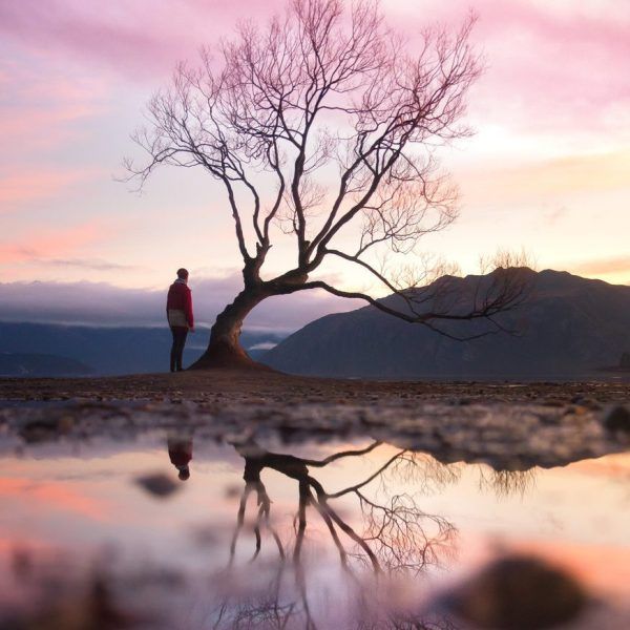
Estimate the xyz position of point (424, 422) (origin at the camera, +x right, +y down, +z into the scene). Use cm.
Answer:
(94, 92, 632)

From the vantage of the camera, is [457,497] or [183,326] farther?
[183,326]

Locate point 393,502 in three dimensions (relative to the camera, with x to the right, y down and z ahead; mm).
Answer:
(304, 729, 2867)

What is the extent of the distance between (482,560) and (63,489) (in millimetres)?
1907

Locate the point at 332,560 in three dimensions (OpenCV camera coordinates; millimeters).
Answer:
(48, 676, 2031)

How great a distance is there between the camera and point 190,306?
1845 centimetres

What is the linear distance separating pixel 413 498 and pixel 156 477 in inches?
50.0

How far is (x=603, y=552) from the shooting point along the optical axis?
2.12 m

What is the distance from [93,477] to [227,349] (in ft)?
53.3

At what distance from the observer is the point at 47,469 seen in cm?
373

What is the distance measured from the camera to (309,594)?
175 cm

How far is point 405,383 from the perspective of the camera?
19.1 m

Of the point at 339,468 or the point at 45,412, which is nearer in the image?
the point at 339,468

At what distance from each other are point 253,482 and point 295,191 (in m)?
17.9

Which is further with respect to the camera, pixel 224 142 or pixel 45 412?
pixel 224 142

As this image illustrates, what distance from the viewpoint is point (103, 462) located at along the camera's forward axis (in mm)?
3984

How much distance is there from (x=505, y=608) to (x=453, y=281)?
19.1m

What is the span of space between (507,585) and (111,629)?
945 millimetres

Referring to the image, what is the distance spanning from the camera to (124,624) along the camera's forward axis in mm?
1530

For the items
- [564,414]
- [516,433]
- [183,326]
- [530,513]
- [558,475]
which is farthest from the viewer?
[183,326]

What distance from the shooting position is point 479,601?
1.71 m

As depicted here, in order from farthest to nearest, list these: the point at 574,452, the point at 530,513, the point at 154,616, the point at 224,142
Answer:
the point at 224,142, the point at 574,452, the point at 530,513, the point at 154,616

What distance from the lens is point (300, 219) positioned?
20469mm
